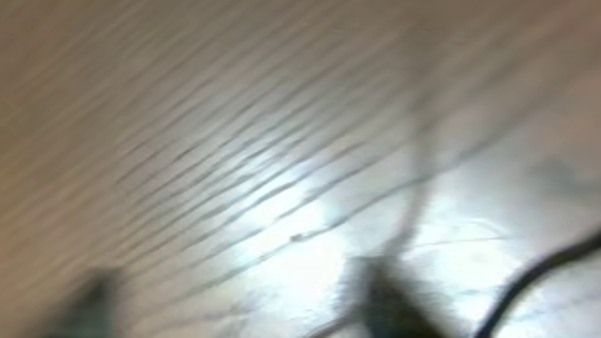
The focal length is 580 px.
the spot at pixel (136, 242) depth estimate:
0.23 meters
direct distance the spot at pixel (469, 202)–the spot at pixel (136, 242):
0.13 meters
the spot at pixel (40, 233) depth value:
0.22 meters
